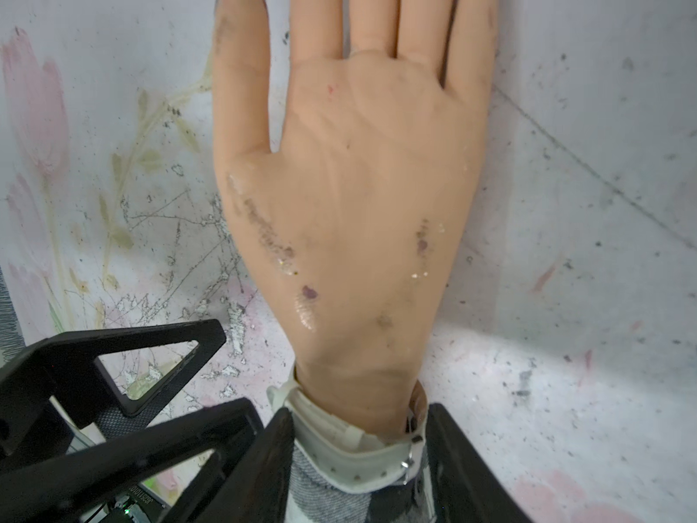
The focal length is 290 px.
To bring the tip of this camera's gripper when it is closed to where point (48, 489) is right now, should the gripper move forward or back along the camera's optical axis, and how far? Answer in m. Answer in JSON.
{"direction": "back", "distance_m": 0.024}

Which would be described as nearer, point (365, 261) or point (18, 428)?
point (365, 261)

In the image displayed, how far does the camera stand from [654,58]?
0.08m

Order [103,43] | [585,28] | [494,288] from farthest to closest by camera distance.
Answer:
[103,43]
[494,288]
[585,28]

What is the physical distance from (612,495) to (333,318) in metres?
0.12

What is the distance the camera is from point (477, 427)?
130mm

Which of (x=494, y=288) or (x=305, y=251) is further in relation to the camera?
(x=494, y=288)

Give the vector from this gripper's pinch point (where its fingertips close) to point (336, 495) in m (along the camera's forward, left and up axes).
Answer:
(0.003, 0.007, -0.024)

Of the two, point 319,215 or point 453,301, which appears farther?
point 453,301

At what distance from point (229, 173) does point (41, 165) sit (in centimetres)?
31.4

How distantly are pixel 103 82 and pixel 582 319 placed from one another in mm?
298

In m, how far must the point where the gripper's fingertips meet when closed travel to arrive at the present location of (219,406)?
0.05

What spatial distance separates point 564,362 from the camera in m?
0.11

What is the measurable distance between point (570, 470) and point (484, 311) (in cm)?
6.7

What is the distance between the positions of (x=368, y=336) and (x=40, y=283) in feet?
1.49

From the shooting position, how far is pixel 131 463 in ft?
0.27

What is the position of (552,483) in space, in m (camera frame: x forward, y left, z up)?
(0.119, -0.084, -0.085)

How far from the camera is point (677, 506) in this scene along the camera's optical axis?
100 mm

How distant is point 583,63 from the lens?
84 mm

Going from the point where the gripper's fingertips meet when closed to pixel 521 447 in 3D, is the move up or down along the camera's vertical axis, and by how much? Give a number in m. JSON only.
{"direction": "down", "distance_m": 0.024}

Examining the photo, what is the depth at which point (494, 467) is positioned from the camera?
130 mm

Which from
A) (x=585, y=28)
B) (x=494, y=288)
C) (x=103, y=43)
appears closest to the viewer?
(x=585, y=28)

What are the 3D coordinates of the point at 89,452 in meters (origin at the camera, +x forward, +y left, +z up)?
(0.081, 0.069, -0.048)

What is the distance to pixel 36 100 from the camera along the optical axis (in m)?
0.25

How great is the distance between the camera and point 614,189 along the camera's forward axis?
0.09 meters

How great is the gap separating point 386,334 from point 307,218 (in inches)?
1.67

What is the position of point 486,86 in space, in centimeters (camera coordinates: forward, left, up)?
(8.8, -4.2, 5.0)
